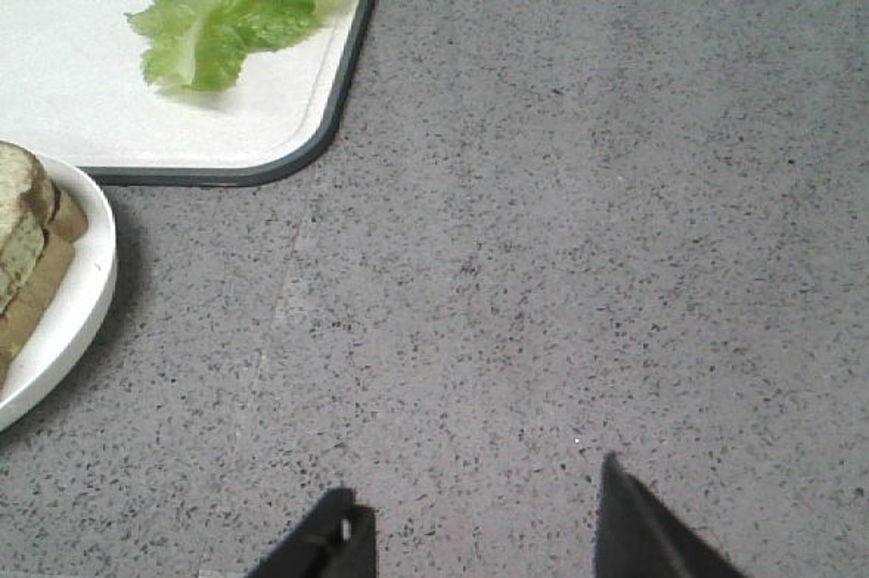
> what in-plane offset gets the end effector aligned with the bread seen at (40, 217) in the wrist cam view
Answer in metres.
left 0.194 m, then up 0.006 m
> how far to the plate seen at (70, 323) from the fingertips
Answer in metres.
0.266 m
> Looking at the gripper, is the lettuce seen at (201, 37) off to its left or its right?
left
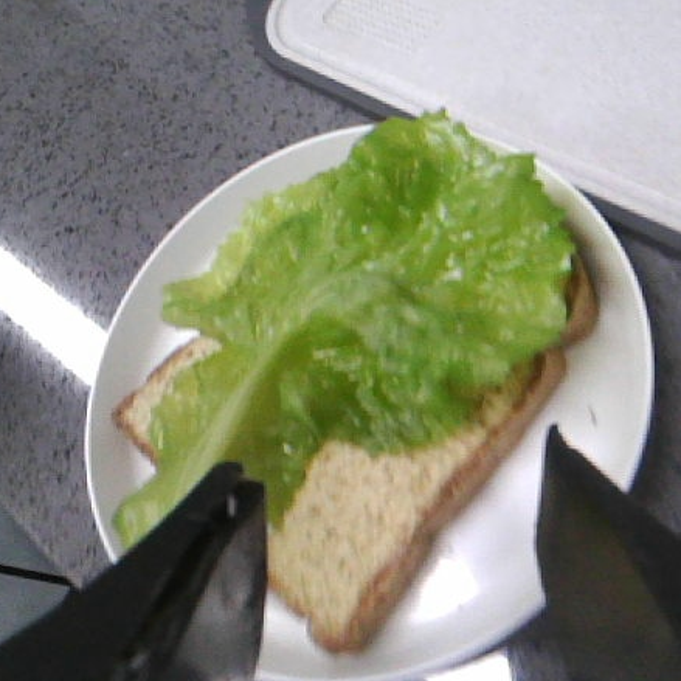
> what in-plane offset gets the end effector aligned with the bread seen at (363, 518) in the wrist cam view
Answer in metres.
left 0.009 m, then down 0.061 m
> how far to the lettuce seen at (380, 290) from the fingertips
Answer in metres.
0.102 m
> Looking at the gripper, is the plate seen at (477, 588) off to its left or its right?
right
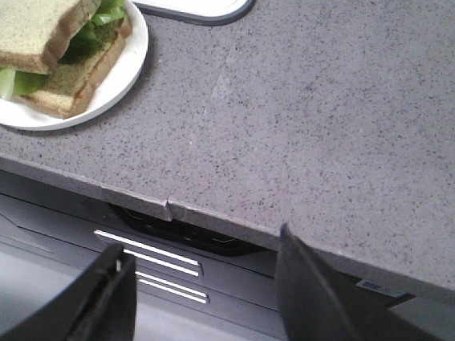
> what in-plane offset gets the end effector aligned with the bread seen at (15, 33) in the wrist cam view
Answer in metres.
left 0.152 m, then up 0.054 m
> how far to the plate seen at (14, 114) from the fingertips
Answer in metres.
0.305 m
